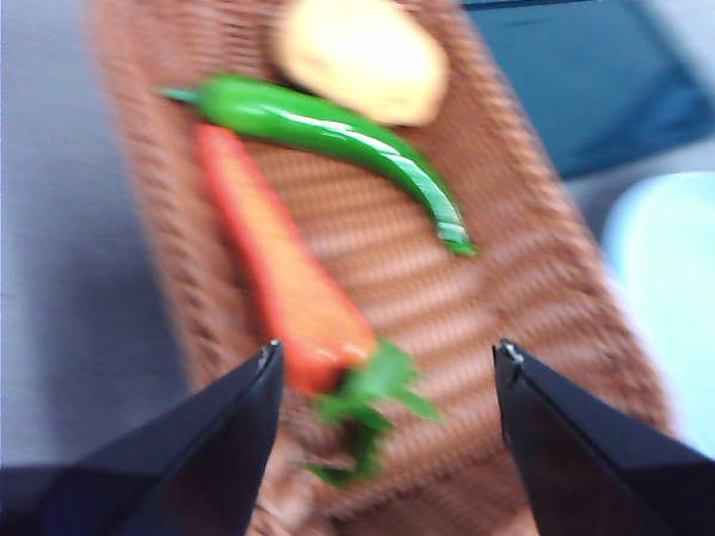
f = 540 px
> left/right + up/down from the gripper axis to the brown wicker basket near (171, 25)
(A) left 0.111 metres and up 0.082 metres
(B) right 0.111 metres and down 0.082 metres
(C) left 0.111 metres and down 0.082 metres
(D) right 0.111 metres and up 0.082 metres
(A)
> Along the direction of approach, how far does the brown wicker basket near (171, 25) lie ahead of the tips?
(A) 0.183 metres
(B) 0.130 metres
(A)
